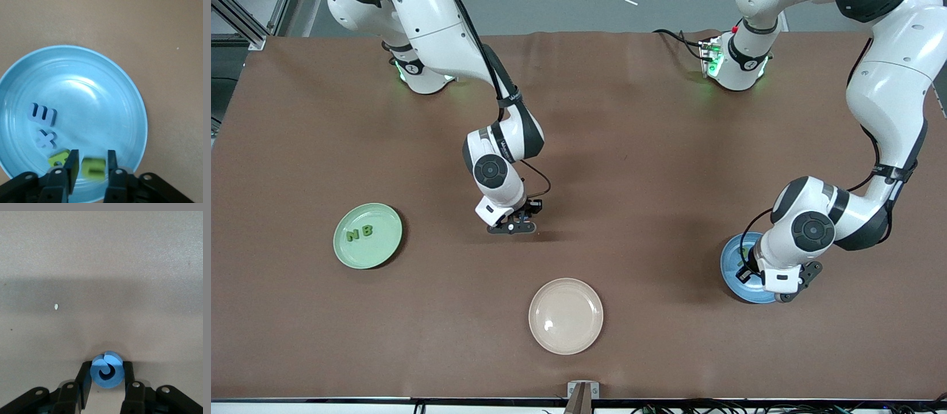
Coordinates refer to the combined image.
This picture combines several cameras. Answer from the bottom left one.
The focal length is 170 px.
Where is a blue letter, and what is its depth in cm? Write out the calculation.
Location: (107, 369)
Edges: (91, 378), (123, 363)
Size in pixels = sqrt((123 - 91)^2 + (378 - 363)^2) = 35 px
Actual size ≈ 3.1 cm
Distance = focal length * actual size / size in pixels = 170 * 3.1 / 35 = 15.1 cm
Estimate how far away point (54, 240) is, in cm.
13.8
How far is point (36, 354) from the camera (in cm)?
15.8
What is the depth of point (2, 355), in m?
0.159
